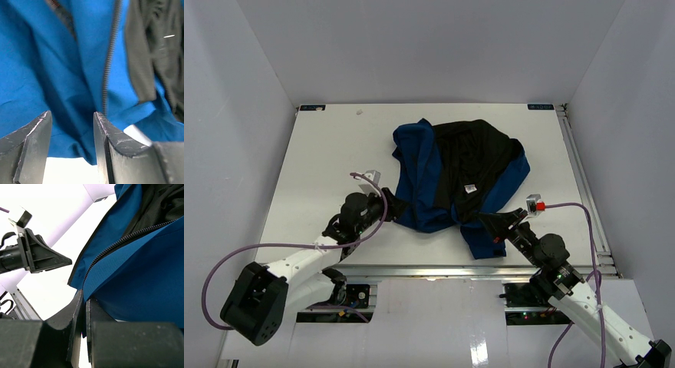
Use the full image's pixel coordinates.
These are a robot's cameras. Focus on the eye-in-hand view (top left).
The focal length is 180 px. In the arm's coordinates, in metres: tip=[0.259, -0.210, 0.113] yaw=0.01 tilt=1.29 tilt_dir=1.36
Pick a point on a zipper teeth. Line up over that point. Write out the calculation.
Zipper teeth: at (111, 53)
Going straight down, the gripper lands at: (30, 128)
Offset right in the picture ≈ 0.045 m
Offset up in the picture ≈ 0.074 m
Picture right, in the arm's axes = (cos(yaw), sin(yaw)) = (cos(0.01), sin(0.01)) = (1.000, 0.010)
Picture up, in the arm's axes = (-sin(yaw), cos(yaw)) = (-0.010, 1.000)
Move = offset right × picture right + offset up × picture up = 0.045 × (1.000, 0.010) + 0.074 × (-0.010, 1.000) = (0.044, 0.074) m
Goal = tip + move = (0.259, -0.210) + (0.044, 0.074) = (0.303, -0.136) m
Distance to move = √(0.044² + 0.074²) = 0.086 m
Already lined up (within 0.02 m)? 0.086 ≥ 0.02, so no
